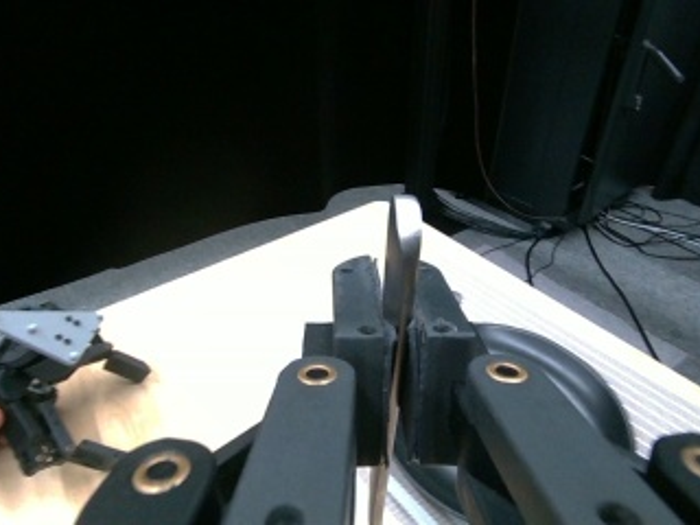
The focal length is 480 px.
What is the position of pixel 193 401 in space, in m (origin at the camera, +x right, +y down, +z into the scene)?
(-0.151, 0.134, 0.456)

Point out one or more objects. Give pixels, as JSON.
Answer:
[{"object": "fork handle", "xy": [403, 248]}, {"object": "plate", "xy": [561, 379]}]

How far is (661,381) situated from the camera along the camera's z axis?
461 millimetres

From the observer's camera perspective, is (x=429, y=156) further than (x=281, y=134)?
Yes

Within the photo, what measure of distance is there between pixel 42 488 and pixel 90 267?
1.093 meters

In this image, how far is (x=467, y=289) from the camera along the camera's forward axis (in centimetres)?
57.8

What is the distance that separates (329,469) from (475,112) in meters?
1.717

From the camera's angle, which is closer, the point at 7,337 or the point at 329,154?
the point at 7,337

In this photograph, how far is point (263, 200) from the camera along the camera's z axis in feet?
5.121

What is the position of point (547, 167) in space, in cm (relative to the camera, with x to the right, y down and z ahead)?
(66.5, -32.1, 160.5)

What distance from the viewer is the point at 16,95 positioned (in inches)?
42.01

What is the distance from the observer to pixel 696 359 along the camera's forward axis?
128.2 centimetres

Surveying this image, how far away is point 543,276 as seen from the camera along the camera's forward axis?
5.201 ft

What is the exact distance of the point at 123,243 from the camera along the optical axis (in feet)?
4.497

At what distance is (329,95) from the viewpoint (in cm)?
150.3

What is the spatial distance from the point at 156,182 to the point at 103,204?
150 millimetres

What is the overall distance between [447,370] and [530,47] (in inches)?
63.83

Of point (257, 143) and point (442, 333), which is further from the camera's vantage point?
point (257, 143)
